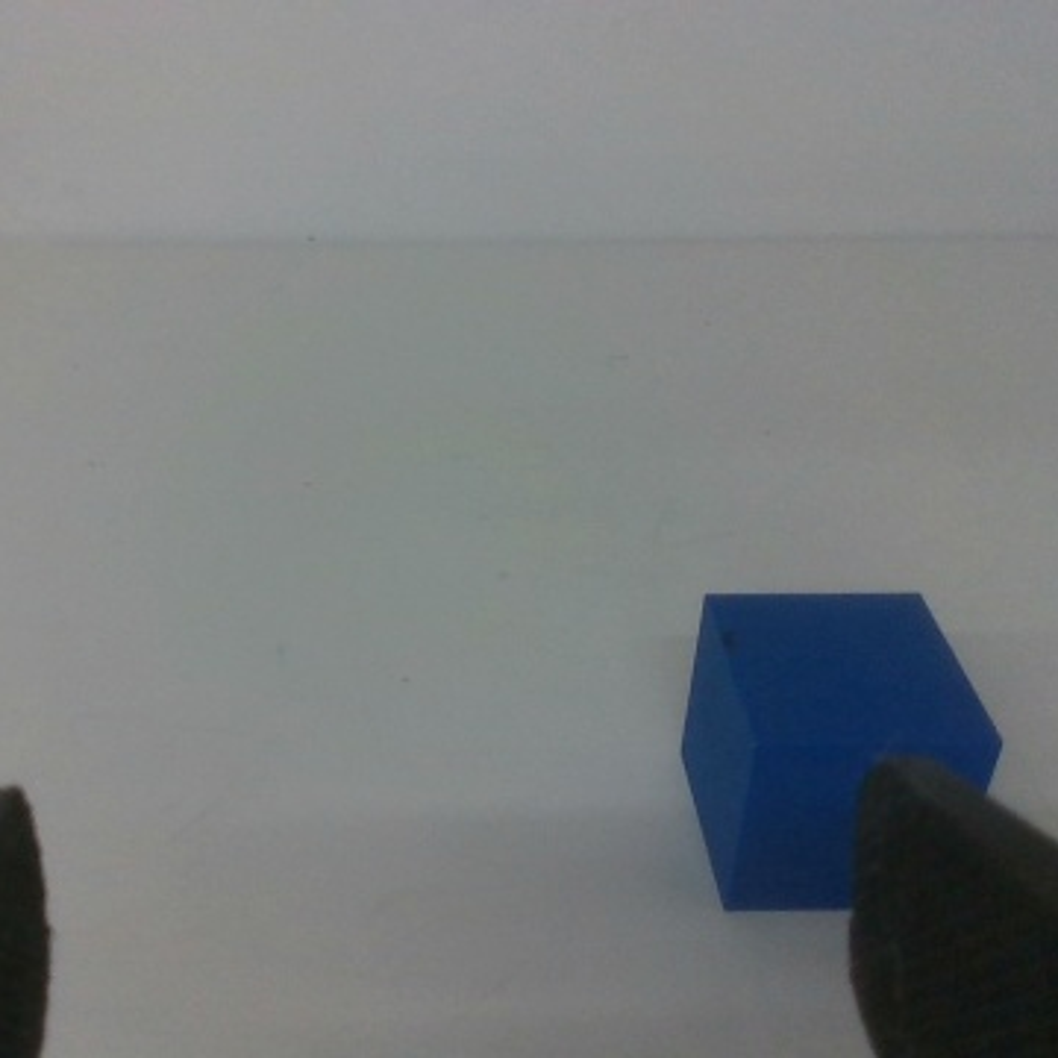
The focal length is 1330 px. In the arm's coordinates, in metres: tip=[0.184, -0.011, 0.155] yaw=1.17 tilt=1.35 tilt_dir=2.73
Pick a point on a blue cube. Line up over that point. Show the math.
Blue cube: at (836, 747)
Going straight down, the gripper lands: below the image
Gap right in the image ~ 0.082 m
Gap up in the image ~ 0.115 m
Image right, in the arm's axes = (cos(yaw), sin(yaw)) = (cos(1.17), sin(1.17)) = (0.390, 0.921)
Image up, in the arm's axes = (-sin(yaw), cos(yaw)) = (-0.921, 0.390)
Move = gap right * image right + gap up * image up = 0.082 * (0.390, 0.921) + 0.115 * (-0.921, 0.390) = (-0.074, 0.120) m
Goal = tip + move = (0.184, -0.011) + (-0.074, 0.120) = (0.110, 0.109) m
Length of the move = sqrt((-0.074)**2 + 0.120**2) = 0.141 m
Lined up before moving (within 0.02 m)? 0.141 >= 0.02, so no
